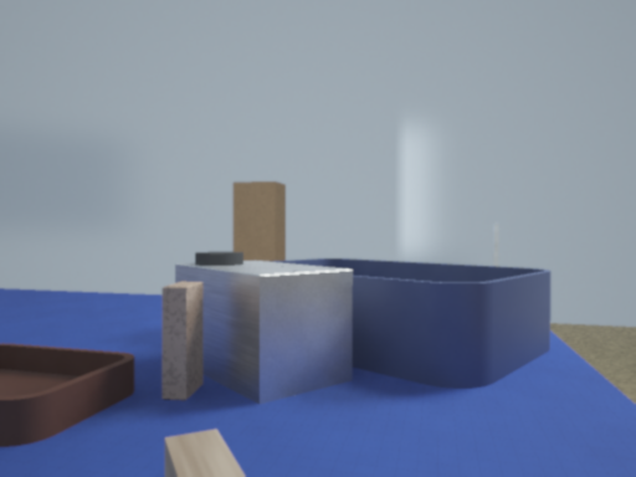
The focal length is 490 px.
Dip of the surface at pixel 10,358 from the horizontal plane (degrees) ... 90
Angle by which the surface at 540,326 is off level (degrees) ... 90
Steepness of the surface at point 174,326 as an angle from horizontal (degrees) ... 90
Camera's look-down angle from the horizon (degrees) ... 1
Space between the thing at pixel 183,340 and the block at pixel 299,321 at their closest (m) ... 0.01
